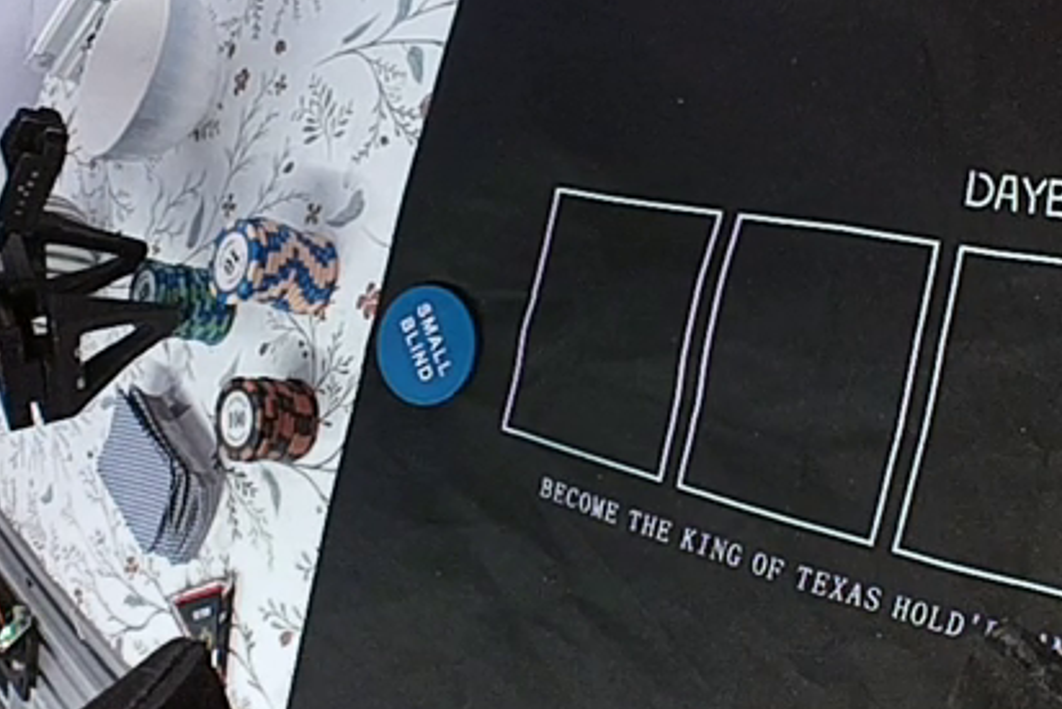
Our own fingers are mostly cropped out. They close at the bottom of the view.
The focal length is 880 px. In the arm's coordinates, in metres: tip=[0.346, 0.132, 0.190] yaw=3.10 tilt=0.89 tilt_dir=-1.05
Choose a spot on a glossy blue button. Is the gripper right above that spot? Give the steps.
Glossy blue button: pixel (426, 339)
Spot straight below the gripper: (924, 549)
Gap right in the picture ~ -0.190 m
Gap up in the picture ~ 0.085 m
Picture right, in the arm's axes = (cos(yaw), sin(yaw)) = (cos(3.10), sin(3.10)) = (-0.999, 0.042)
Picture up, in the arm's axes = (-sin(yaw), cos(yaw)) = (-0.042, -0.999)
Move = gap right * picture right + gap up * picture up = -0.190 * (-0.999, 0.042) + 0.085 * (-0.042, -0.999) = (0.186, -0.093) m
New position = tip + move = (0.346, 0.132) + (0.186, -0.093) = (0.532, 0.039) m
Distance to move = sqrt(0.186**2 + (-0.093)**2) = 0.208 m
Lined up (within 0.02 m)? 0.208 >= 0.02, so no
